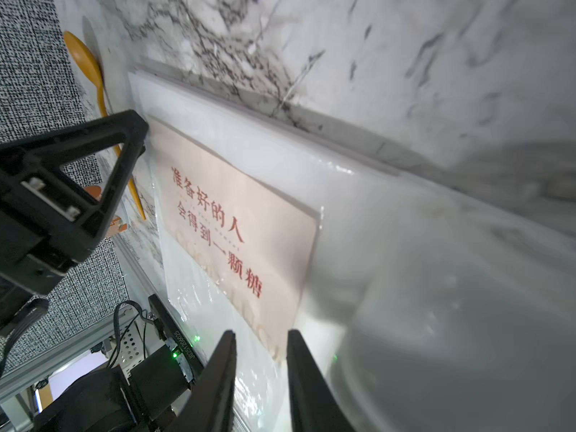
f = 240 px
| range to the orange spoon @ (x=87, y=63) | 203 millimetres |
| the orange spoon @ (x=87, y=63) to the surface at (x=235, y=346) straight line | 269 millimetres |
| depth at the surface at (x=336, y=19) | 72 millimetres |
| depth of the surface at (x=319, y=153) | 82 millimetres |
